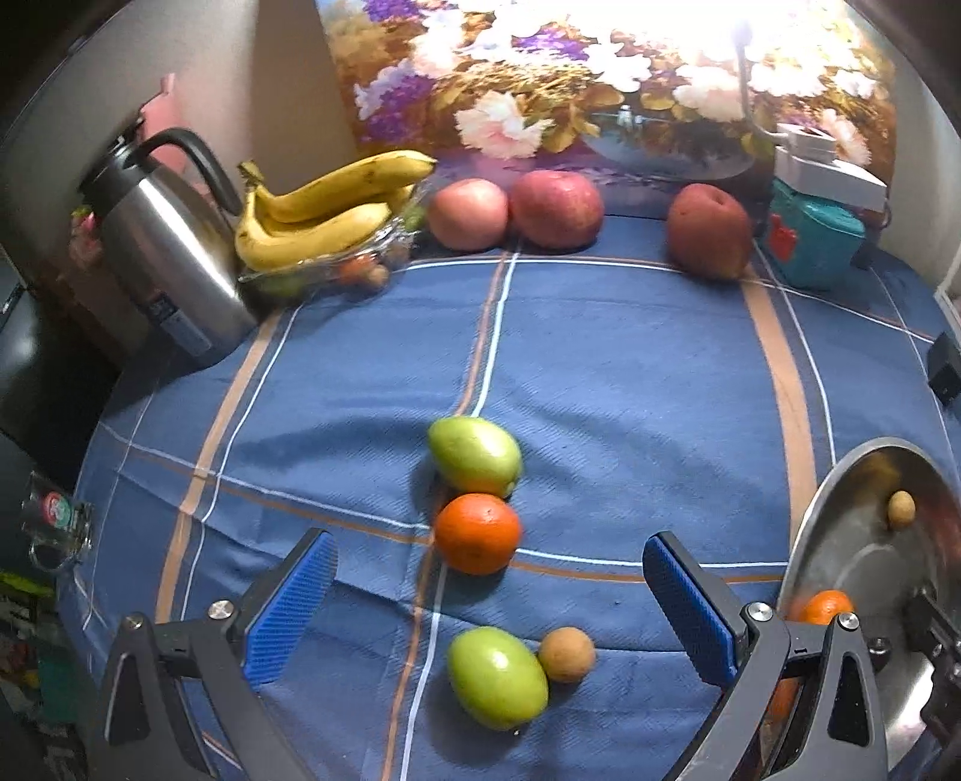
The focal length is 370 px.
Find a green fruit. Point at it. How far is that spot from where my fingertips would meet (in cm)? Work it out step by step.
Where the fingertips would meet: at (485, 518), depth ≈ 13.1 cm
Green fruit: at (475, 455), depth ≈ 17.4 cm
Ahead = object depth - fingertip depth = 17.4 - 13.1 = 4.3 cm
Right of the fingertips ≈ -0.5 cm
Down from the fingertips ≈ -1.9 cm
Distance = sqrt(ahead^2 + right^2 + down^2) = sqrt(4.3^2 + (-0.5)^2 + (-1.9)^2) = 4.7 cm
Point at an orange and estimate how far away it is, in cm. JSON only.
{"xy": [478, 533], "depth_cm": 15.4}
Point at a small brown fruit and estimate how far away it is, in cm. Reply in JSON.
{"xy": [566, 653], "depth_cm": 13.3}
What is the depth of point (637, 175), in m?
0.263
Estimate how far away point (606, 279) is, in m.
0.255
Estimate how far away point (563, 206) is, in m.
0.244
